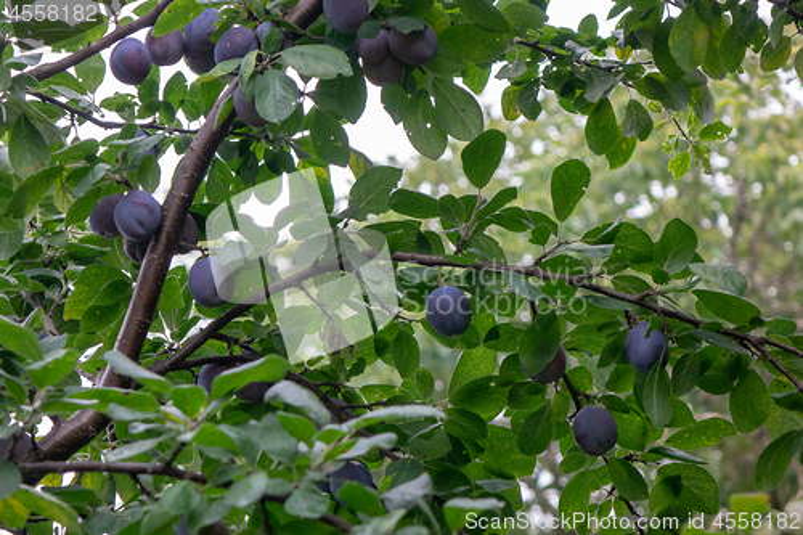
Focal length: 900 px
**need distance the spot at column 371, row 63 to the cluster of plums at column 137, row 222
(in centimeters)**
A straight line from the spot at column 371, row 63 to the cluster of plums at column 137, row 222 would be 27.7 cm long.

**Depth comparison between the green leaf at column 249, row 375 and the cluster of plums at column 137, row 222: which is farther?**
For the green leaf at column 249, row 375 versus the cluster of plums at column 137, row 222, the deeper object is the cluster of plums.

**the depth at the dark blue plum at column 646, row 347? (in centimeters)**
In camera coordinates, the dark blue plum at column 646, row 347 has a depth of 83.8 cm.

**Please tell me the depth of the spot at column 419, row 0 as seen from the camera. (in centimeters)**
The image puts the spot at column 419, row 0 at a depth of 87.2 cm.

**Report the point-to-point distance between the green leaf at column 249, row 375 and the dark blue plum at column 646, row 347. (in centimeters)**
Taking depth into account, the green leaf at column 249, row 375 and the dark blue plum at column 646, row 347 are 38.9 cm apart.

**How far from the camera would you say the spot at column 87, row 423 is? (in centimeters)**
The range from the camera to the spot at column 87, row 423 is 81.8 cm.

**Estimate the true distance between the spot at column 260, row 15 and the spot at column 87, row 423. (in centimeters)**
In the real scene, the spot at column 260, row 15 and the spot at column 87, row 423 are separated by 41.3 cm, point to point.

**I want to know how far the spot at column 371, row 63 is from the camera. (in centimeters)**
Measured from the camera, the spot at column 371, row 63 is 89.4 cm away.

